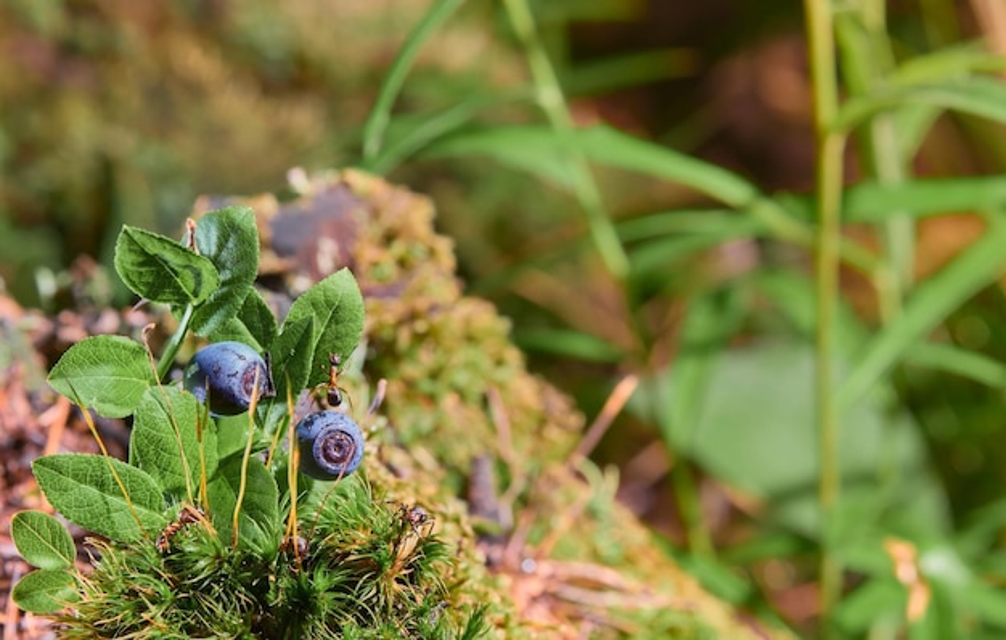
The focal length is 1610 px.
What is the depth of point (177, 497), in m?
0.155
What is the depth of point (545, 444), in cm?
22.4
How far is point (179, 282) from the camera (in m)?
0.152
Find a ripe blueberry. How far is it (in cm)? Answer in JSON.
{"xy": [227, 377], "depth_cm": 15.0}
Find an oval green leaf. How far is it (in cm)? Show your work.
Location: (102, 494)
Edge pixels: (32, 465), (166, 521)
Size in pixels = sqrt((166 - 32)^2 + (521 - 465)^2) = 145 px
Physical size ≈ 1.4 cm
Distance from the camera = focal length * physical size / size in pixels = 1610 * 1.4 / 145 = 15.5 cm
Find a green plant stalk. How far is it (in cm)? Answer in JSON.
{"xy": [174, 344], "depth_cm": 15.2}
